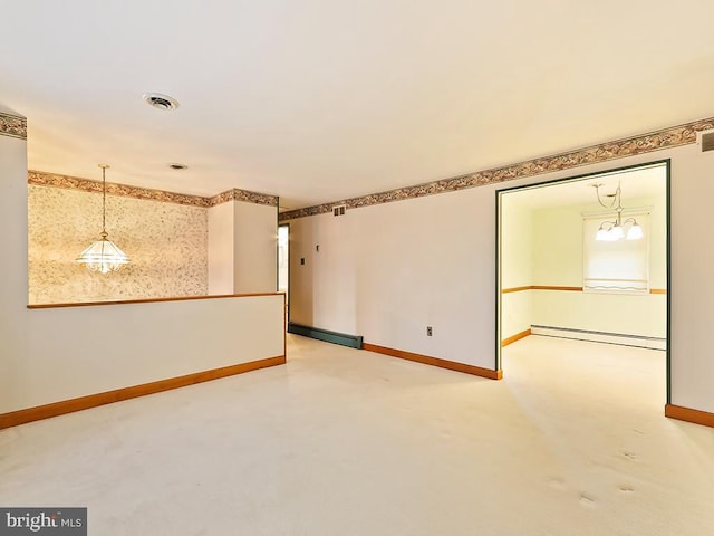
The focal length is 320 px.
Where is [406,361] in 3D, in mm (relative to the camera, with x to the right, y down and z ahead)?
(694, 1303, 4504)

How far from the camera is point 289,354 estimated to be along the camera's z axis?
4.85 meters

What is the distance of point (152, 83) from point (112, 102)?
50 cm

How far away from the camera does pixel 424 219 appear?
441cm

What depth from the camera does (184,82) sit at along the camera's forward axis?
2016mm

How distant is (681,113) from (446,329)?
2.93m

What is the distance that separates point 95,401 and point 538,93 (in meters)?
4.39

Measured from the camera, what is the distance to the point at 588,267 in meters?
5.76

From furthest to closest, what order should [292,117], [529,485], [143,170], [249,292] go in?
[249,292] > [143,170] > [292,117] > [529,485]

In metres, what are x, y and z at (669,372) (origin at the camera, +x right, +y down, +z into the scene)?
(2.68, 0.89, 2.76)

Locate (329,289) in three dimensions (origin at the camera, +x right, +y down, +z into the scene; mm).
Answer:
(-480, 382, 5660)

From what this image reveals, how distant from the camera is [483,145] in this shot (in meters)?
3.05

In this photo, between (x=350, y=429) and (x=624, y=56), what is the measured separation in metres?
2.97

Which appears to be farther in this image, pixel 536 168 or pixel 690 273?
pixel 536 168

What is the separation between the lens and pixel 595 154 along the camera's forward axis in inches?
122

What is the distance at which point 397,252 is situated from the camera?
15.4ft

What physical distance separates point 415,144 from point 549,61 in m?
1.34

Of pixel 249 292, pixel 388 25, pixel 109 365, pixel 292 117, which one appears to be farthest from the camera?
pixel 249 292

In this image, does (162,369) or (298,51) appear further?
(162,369)

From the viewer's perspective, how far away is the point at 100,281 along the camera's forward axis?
4.38 metres

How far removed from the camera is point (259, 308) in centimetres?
419

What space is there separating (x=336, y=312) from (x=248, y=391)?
2395 millimetres

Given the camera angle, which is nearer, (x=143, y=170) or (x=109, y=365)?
(x=109, y=365)
